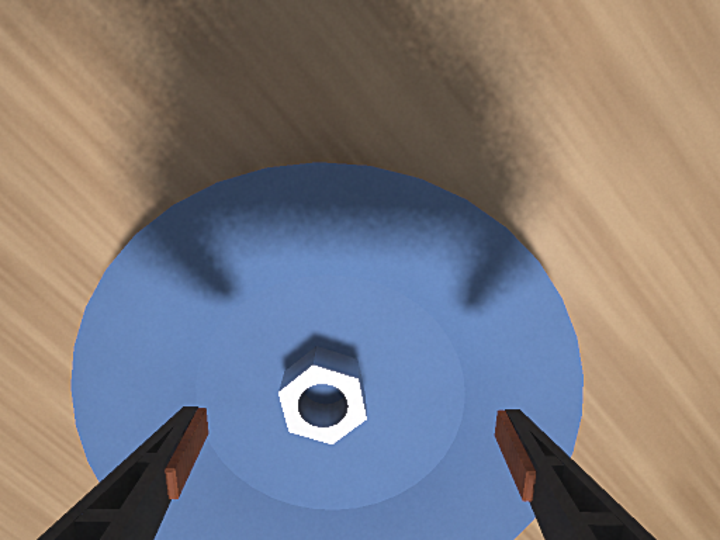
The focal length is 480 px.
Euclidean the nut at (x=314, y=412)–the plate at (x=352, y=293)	43 mm
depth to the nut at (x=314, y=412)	163 mm
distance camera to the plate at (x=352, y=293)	157 mm
